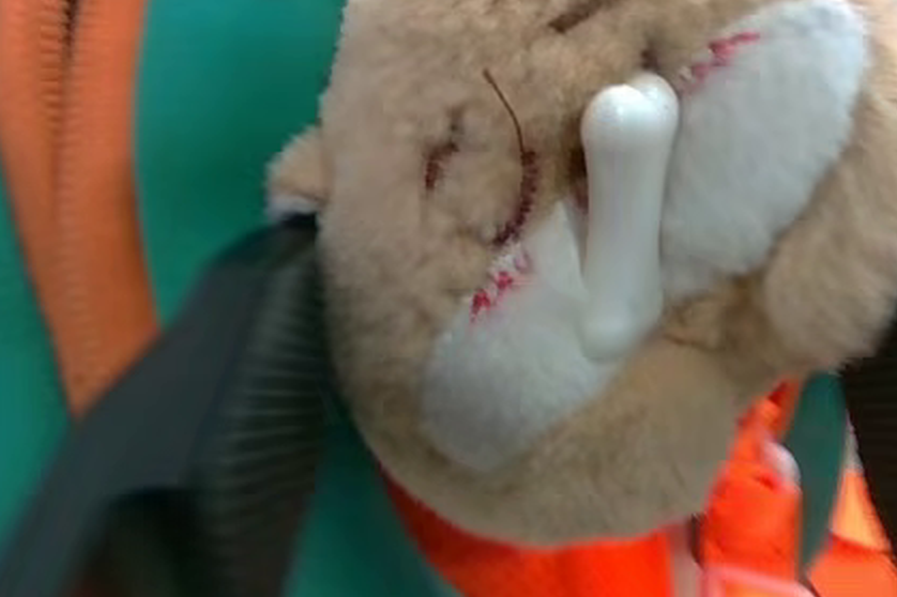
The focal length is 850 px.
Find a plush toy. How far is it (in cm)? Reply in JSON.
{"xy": [617, 170], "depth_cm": 7.5}
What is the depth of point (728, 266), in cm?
7.9
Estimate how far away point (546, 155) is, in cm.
7.9
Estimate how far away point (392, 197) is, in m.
0.080
